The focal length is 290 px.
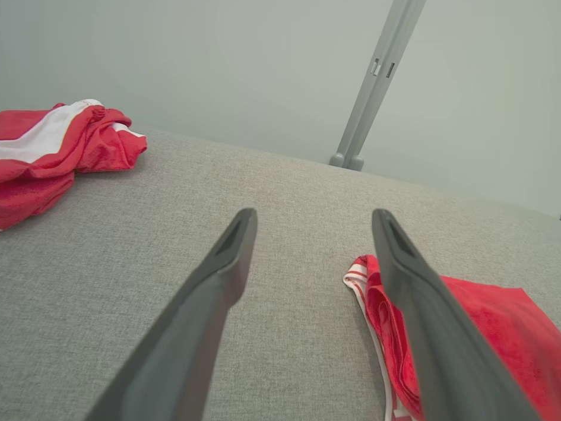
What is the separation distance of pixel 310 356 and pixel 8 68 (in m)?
0.763

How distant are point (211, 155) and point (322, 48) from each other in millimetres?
336

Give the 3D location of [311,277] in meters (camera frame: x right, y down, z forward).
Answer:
(0.029, 0.062, 0.269)

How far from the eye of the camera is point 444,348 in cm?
6.1

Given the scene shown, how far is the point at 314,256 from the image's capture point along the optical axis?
0.290 metres

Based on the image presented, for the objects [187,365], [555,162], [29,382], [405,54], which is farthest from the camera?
[555,162]

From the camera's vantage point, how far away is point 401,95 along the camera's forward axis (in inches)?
24.19

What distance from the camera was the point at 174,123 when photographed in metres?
0.641

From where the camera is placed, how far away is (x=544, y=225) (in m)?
0.474

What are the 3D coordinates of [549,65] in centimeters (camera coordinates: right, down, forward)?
(60.7, -32.8, 57.8)

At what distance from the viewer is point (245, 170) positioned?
38.3cm

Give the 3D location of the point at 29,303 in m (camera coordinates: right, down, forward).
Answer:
(-0.169, 0.063, 0.203)

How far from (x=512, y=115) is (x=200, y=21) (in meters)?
0.735

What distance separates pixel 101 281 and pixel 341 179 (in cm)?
31.3

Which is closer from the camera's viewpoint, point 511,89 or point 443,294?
point 443,294

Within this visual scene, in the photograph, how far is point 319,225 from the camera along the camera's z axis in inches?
12.90

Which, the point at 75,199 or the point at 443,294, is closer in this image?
the point at 443,294

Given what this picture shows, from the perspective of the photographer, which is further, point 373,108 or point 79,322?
point 373,108

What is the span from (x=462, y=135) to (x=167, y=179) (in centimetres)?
69.4

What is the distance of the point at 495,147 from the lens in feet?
2.330

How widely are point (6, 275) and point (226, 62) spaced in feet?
1.626

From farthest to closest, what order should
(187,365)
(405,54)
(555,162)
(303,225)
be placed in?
1. (555,162)
2. (405,54)
3. (303,225)
4. (187,365)

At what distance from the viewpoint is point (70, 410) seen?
168 mm
